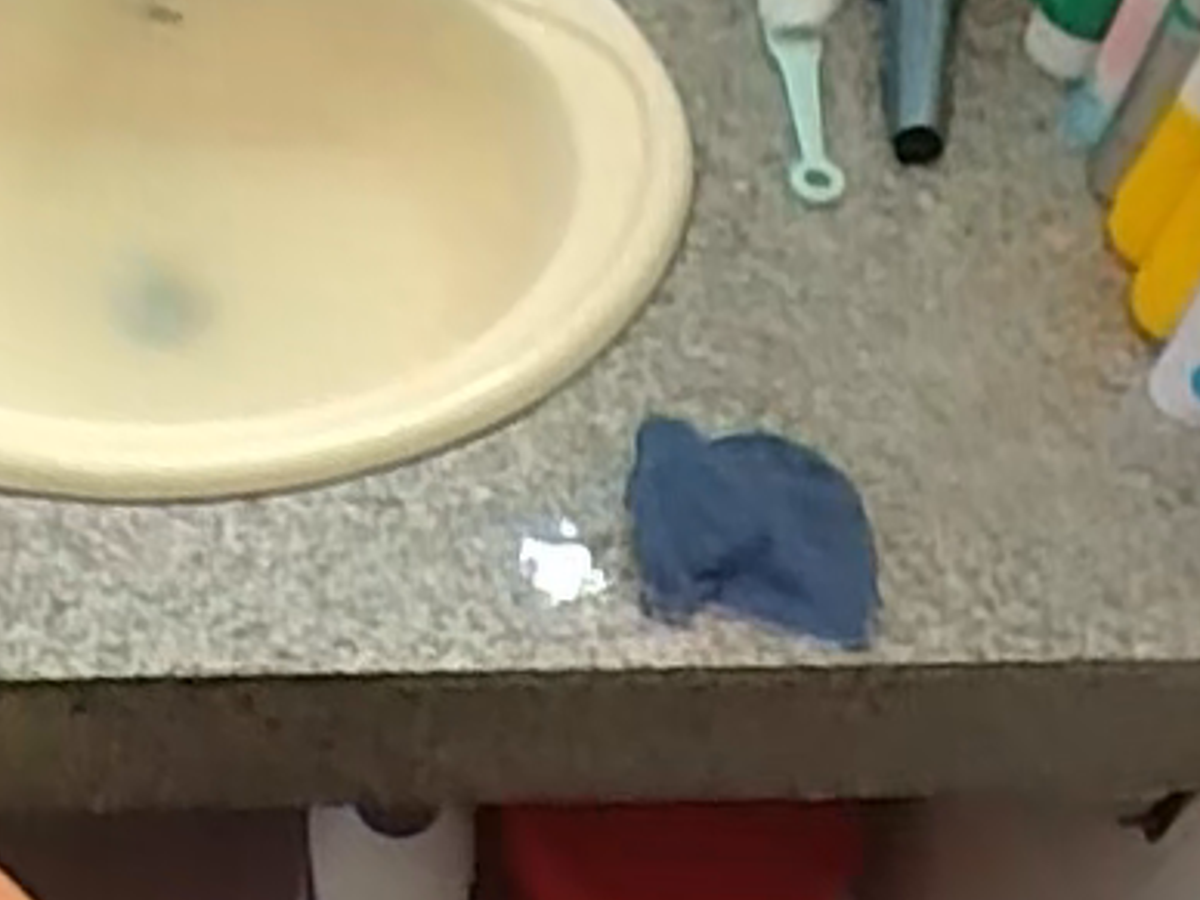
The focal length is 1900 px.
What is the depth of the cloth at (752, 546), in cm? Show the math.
Edge pixels: (629, 531), (873, 531)
Actual span: about 11.1 cm
Apparent span = 873 - 629 = 244 px
Depth = focal length * actual span / apparent span = 1900 * 11.1 / 244 = 86.4 cm
